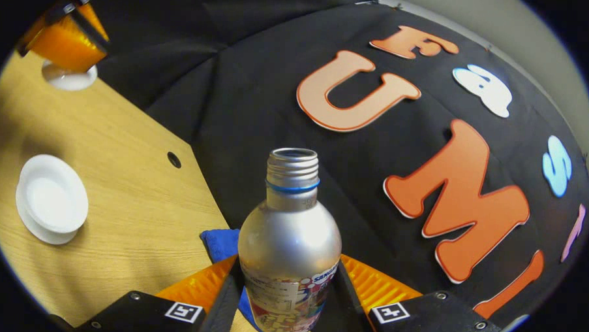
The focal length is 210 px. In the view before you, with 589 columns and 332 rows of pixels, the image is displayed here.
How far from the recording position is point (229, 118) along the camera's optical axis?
617 mm

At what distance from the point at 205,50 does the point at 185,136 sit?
0.399 m

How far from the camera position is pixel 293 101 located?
570mm

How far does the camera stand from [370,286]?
92 mm

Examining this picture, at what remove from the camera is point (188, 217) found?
0.403 meters

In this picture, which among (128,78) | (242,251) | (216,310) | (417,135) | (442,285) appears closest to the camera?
(216,310)

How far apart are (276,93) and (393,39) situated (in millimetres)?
572

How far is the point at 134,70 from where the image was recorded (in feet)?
1.687

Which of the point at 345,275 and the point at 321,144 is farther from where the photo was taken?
the point at 321,144

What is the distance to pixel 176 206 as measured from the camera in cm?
39.1

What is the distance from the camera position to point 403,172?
0.406 meters

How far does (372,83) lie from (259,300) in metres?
0.613

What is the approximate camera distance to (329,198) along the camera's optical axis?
449 millimetres

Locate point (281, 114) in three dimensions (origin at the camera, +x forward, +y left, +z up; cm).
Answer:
(56.7, 3.5, 16.1)

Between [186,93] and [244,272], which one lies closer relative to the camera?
[244,272]

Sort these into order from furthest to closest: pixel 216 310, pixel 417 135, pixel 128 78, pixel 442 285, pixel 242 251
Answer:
pixel 128 78, pixel 417 135, pixel 442 285, pixel 242 251, pixel 216 310

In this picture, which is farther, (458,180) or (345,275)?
(458,180)

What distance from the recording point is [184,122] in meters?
0.675

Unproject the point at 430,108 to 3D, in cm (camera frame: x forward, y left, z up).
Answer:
(44.8, -35.8, 16.9)

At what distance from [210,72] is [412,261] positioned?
0.911 meters

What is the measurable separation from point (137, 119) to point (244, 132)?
32.1cm

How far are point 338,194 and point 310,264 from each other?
366 millimetres

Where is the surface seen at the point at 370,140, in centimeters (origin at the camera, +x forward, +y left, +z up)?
(45.6, -17.5, 6.7)
